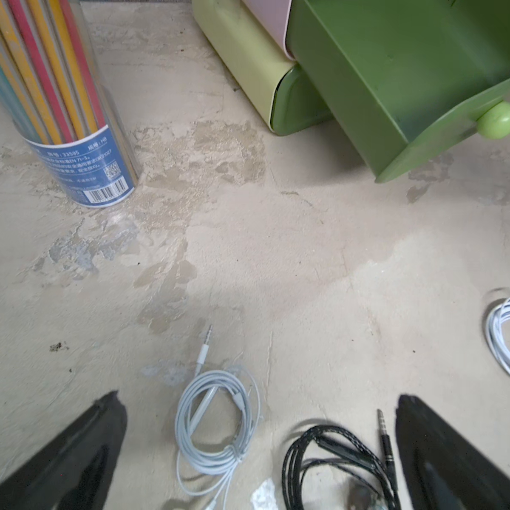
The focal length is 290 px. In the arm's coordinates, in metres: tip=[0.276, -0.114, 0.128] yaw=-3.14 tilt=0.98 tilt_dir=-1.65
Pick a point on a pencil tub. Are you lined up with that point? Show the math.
Pencil tub: pixel (22, 41)
Spot straight below the gripper: (245, 412)
Error right in the image ≈ -0.120 m
Error up in the image ≈ 0.149 m
Image right, in the arm's axes = (cos(yaw), sin(yaw)) = (cos(-3.14), sin(-3.14)) = (-1.000, -0.002)
Image up, in the arm's axes = (-sin(yaw), cos(yaw)) = (0.002, -1.000)
Move = error right × image right + error up × image up = -0.120 × (-1.000, -0.002) + 0.149 × (0.002, -1.000) = (0.120, -0.149) m
New position = tip + move = (0.276, -0.114) + (0.120, -0.149) = (0.396, -0.263) m
Distance to move = √(0.120² + (-0.149)²) = 0.191 m
Lined up (within 0.02 m)? 0.191 ≥ 0.02, so no
